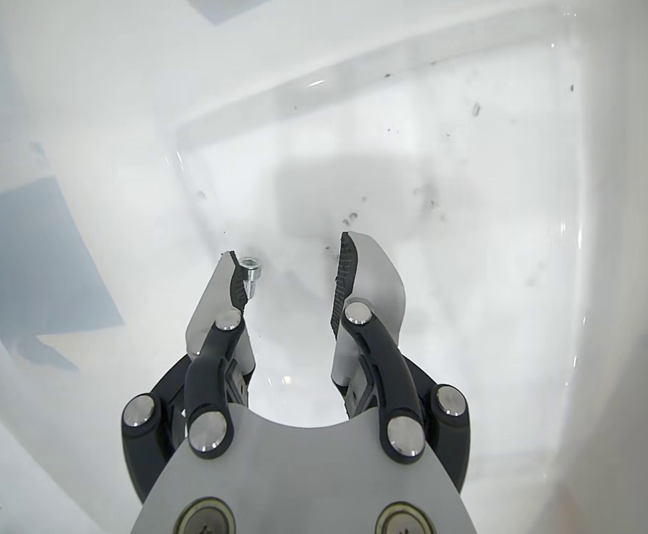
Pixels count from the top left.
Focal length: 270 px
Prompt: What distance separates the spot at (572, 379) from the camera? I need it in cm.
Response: The camera is 15.1 cm from the spot at (572, 379).

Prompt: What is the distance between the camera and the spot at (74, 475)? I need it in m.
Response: The spot at (74, 475) sits about 0.262 m away.

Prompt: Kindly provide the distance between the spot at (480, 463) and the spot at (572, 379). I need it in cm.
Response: About 8.8 cm apart.

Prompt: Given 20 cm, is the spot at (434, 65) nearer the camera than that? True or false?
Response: True

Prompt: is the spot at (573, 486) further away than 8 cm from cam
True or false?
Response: True

